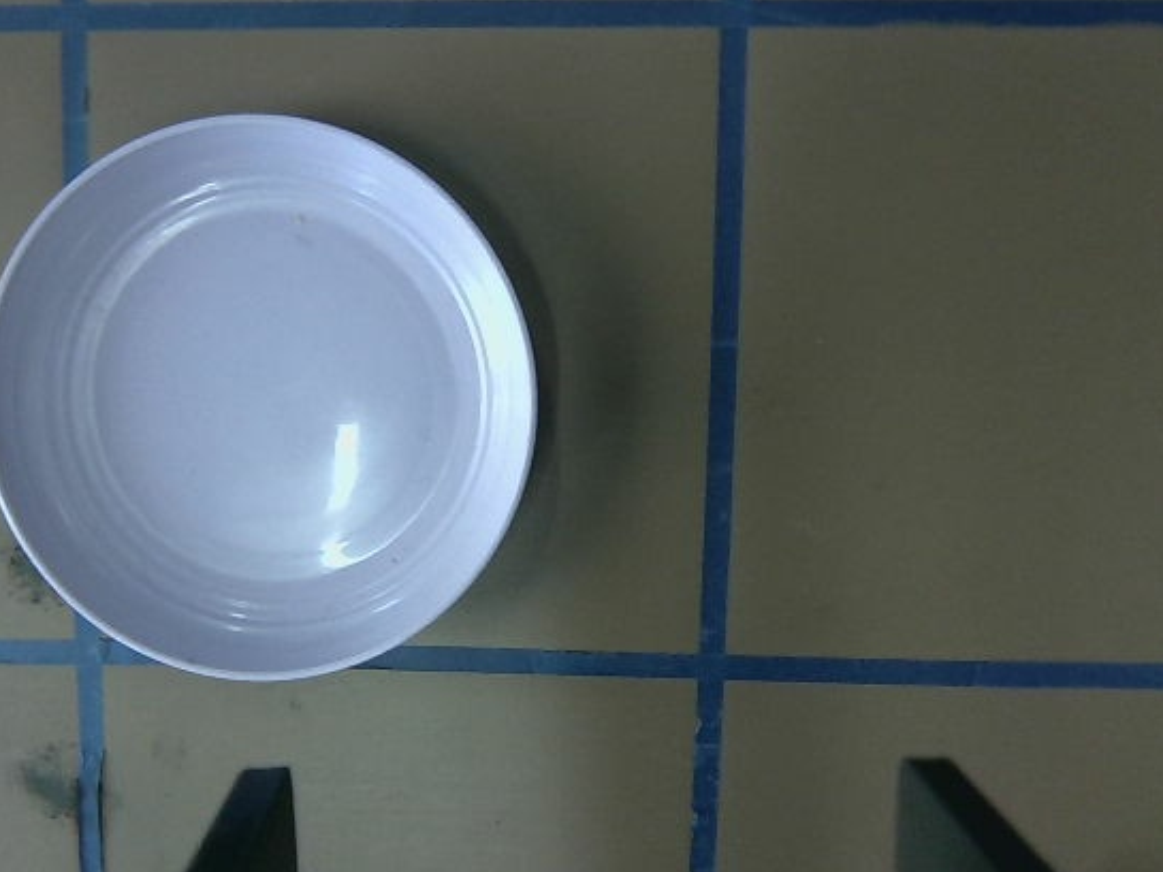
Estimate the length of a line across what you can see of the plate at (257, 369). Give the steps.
Real span ≈ 20.0 cm
Edge pixels: (256, 116), (256, 679)
Apparent span = 679 - 116 = 563 px
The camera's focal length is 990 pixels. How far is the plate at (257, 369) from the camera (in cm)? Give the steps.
Depth = focal length * real span / apparent span = 990 * 20.0 / 563 = 35.2 cm
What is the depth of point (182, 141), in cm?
34.5
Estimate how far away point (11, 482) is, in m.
0.36
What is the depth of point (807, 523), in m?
0.37
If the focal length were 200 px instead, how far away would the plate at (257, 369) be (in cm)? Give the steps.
Depth = focal length * real span / apparent span = 200 * 20.0 / 563 = 7.1 cm
